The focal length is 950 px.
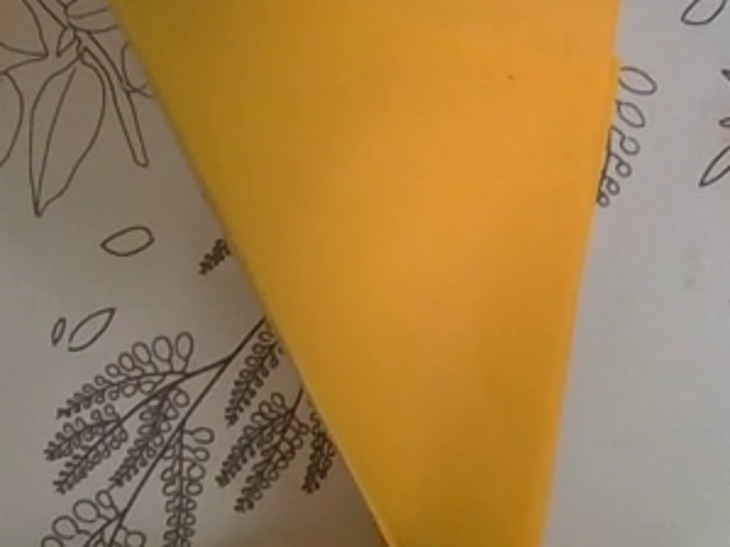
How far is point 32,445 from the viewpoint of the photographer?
10.2 cm

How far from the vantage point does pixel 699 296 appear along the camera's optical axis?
0.103m

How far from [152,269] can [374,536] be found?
3.7 centimetres

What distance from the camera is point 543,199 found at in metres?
0.104

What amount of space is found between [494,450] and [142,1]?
0.057m

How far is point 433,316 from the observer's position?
0.327ft

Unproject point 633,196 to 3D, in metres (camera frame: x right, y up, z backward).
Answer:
(0.030, 0.009, -0.105)

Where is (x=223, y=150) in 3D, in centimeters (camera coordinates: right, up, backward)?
(-1.4, 1.2, -9.4)

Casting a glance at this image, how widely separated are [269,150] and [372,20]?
0.056ft

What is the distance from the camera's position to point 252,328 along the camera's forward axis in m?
0.104

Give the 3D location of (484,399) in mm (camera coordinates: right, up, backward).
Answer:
(13, -13, -100)

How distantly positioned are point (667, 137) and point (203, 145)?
0.051m

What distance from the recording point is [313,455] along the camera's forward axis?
10.1 cm

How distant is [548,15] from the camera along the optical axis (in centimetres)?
10.5

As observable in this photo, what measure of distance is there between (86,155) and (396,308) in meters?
0.039

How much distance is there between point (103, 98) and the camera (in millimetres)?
108

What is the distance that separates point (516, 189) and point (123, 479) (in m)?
0.052

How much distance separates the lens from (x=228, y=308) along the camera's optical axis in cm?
10.4
